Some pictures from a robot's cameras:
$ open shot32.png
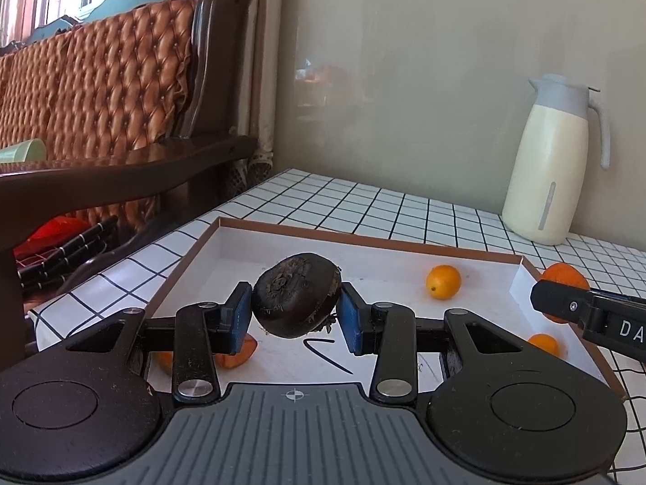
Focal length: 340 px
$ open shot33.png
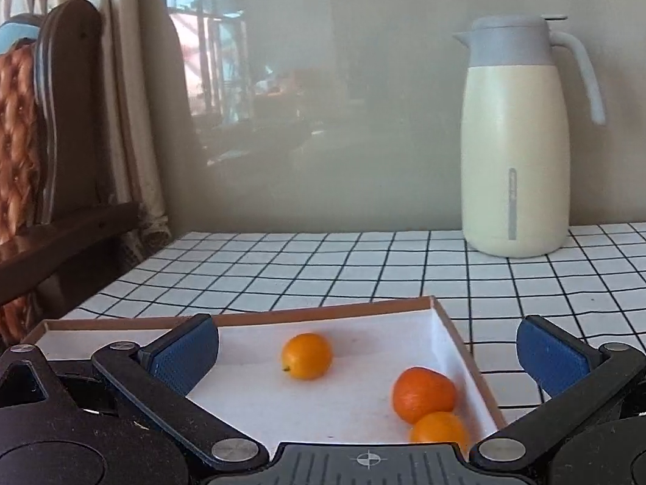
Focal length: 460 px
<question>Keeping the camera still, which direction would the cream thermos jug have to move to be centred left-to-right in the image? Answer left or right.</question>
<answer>Left.</answer>
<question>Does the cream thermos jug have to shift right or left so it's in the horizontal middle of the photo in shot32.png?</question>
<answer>Left.</answer>
